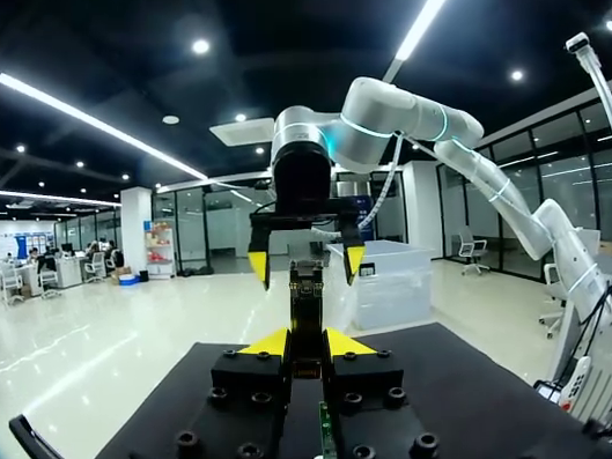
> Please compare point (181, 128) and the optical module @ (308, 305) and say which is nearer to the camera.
optical module @ (308, 305)
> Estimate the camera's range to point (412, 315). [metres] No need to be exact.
2.2
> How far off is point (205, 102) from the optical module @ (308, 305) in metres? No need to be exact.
3.3
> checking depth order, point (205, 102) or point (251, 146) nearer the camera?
point (205, 102)
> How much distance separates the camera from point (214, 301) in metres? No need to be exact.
3.5
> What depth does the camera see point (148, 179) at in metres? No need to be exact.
5.0
